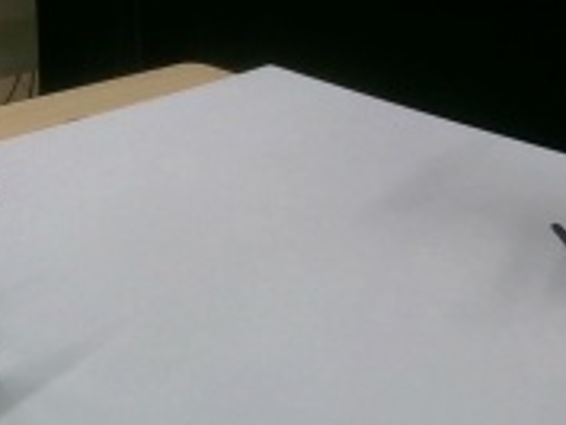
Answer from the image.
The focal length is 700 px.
Depth-wise, the surface at (404,145) exceeds the surface at (119,353) by 30.5 centimetres.
Of the surface at (219,180) and the surface at (279,254), the one sitting further away is the surface at (219,180).
The distance from the camera to the surface at (68,113) exceeds that to the surface at (487,257) by 15.6 centimetres.
The range from the camera to the surface at (203,135) is 54.2 centimetres.
